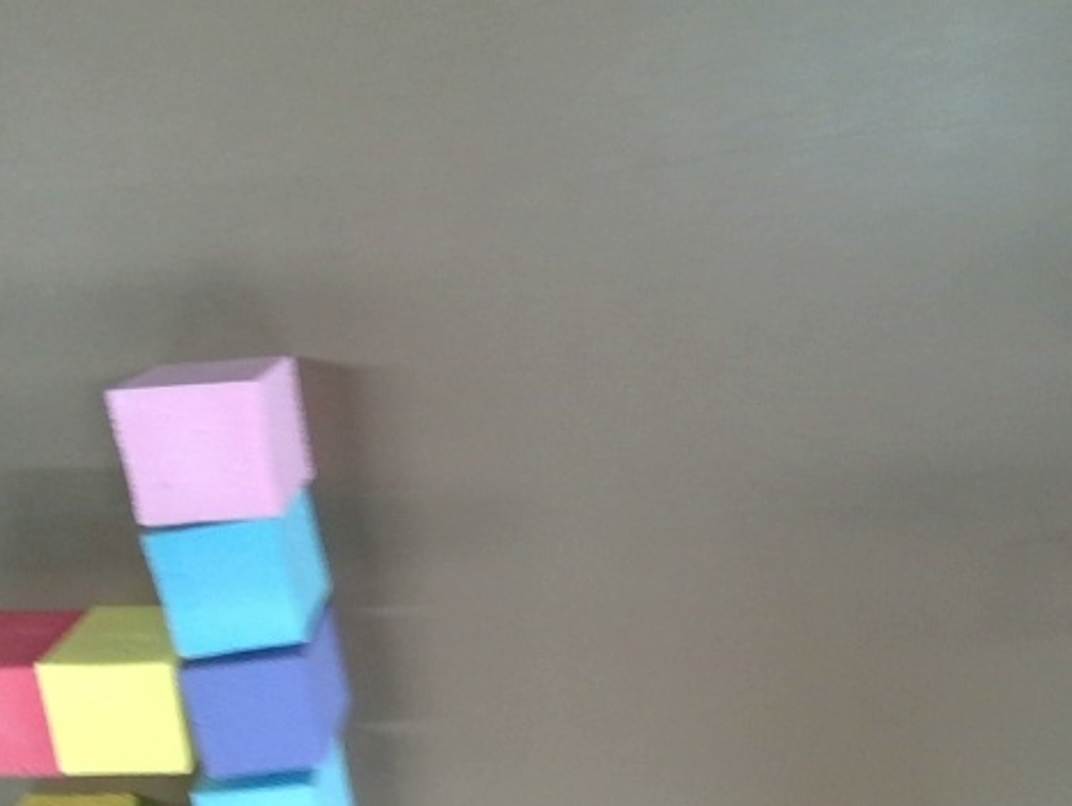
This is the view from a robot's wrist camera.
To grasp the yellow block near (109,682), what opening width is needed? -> 0.064 m
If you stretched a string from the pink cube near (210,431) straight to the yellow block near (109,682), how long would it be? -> 0.134 m
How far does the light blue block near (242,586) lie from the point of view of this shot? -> 0.397 m
